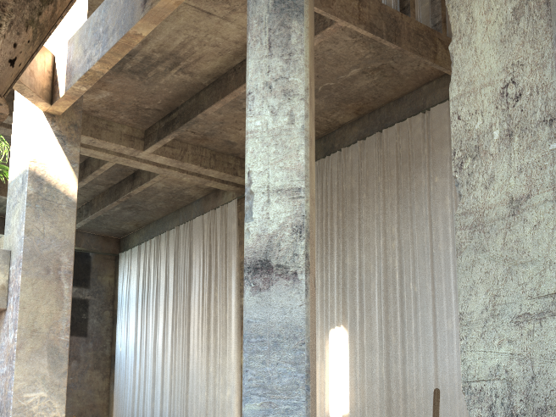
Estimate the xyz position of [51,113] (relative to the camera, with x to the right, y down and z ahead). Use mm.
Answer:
(-2724, -1122, 9368)

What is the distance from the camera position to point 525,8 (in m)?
3.56

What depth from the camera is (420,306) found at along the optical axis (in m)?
14.8

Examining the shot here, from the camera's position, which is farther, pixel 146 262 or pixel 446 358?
pixel 146 262

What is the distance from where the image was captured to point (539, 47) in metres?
3.45

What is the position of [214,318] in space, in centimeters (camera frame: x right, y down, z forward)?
(-183, 313, 2113)

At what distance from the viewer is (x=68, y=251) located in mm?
9030

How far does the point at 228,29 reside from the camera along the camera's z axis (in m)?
14.5

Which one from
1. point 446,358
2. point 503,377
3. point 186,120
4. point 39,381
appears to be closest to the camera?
point 503,377

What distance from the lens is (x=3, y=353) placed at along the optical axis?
8642 millimetres

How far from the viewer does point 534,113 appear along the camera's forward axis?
3392 mm

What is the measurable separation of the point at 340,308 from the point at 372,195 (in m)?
2.65

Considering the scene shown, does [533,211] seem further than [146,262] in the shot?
No

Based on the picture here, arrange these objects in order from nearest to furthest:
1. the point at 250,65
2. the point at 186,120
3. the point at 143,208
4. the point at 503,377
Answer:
the point at 503,377 < the point at 250,65 < the point at 186,120 < the point at 143,208

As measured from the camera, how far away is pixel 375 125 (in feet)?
57.0

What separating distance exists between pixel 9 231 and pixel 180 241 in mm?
14479

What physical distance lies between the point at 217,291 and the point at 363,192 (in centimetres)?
634

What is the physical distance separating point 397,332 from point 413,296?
85cm

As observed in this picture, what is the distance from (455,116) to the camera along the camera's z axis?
378 cm

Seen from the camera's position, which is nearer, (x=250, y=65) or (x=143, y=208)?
(x=250, y=65)

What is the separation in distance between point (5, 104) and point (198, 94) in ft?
40.7

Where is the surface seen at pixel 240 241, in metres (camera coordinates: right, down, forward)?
(-1.06, 0.93, 21.14)

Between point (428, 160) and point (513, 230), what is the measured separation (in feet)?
40.7
